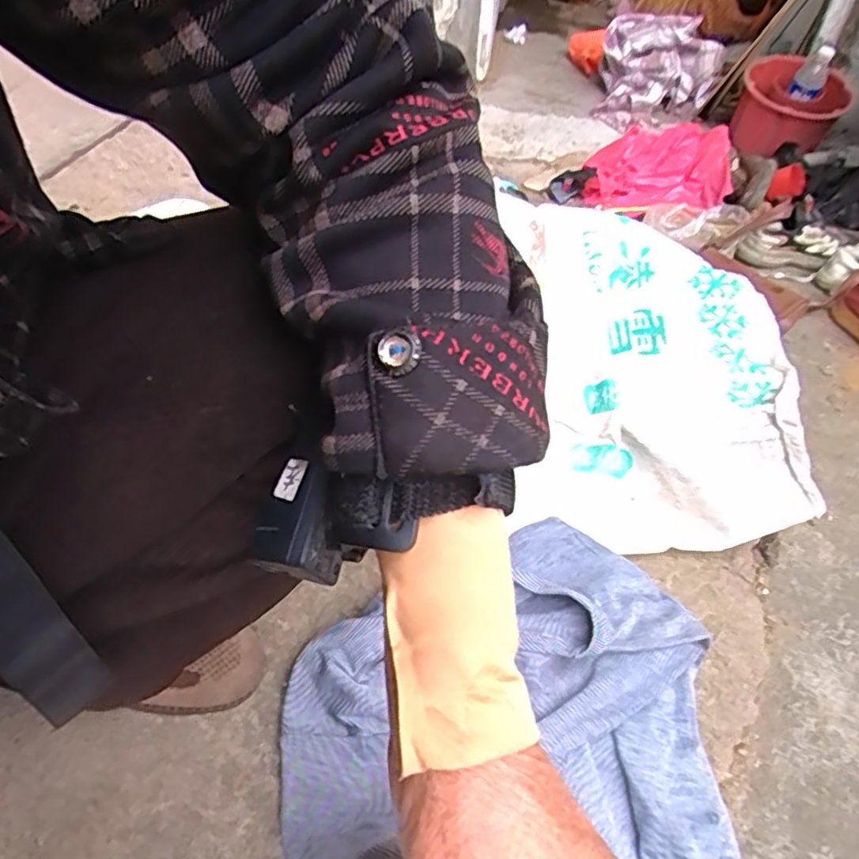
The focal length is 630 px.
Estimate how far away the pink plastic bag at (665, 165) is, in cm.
134.0
